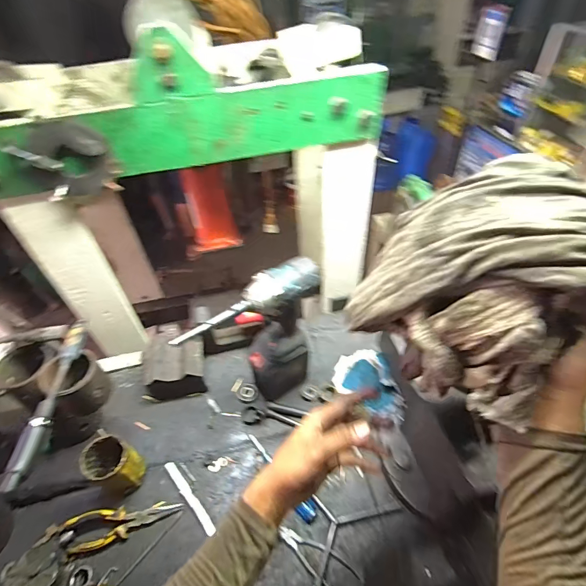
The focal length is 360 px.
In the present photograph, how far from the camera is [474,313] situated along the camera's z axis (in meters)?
0.29

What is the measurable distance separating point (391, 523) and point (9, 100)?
1.03m

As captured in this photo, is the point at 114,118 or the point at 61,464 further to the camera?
the point at 61,464

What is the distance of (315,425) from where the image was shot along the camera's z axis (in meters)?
0.42

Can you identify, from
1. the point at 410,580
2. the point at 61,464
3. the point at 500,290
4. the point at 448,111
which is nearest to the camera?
the point at 500,290

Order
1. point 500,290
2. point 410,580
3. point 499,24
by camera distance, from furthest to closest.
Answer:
point 499,24
point 410,580
point 500,290

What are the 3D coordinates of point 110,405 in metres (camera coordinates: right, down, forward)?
(-0.419, 0.259, 0.820)

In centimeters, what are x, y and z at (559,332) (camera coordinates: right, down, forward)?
(20.4, 3.1, 28.3)

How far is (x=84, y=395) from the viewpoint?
23.55 inches

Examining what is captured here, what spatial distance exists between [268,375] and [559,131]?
1491 mm

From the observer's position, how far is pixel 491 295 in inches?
11.47

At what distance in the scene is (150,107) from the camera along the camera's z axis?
623 millimetres

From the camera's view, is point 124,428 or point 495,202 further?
point 124,428

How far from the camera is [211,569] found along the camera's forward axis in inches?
14.55

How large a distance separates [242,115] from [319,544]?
76.2 centimetres

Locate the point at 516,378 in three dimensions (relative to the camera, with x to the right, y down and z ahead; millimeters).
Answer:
(183, 70, 301)

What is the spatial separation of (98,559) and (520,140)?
6.330 ft

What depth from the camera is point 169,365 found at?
794 millimetres

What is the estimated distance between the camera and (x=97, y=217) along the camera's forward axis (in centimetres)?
106.1

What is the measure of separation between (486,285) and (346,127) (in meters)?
0.55

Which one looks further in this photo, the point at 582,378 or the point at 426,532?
the point at 426,532

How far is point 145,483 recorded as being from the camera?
2.294 ft

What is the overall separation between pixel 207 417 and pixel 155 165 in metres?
0.53
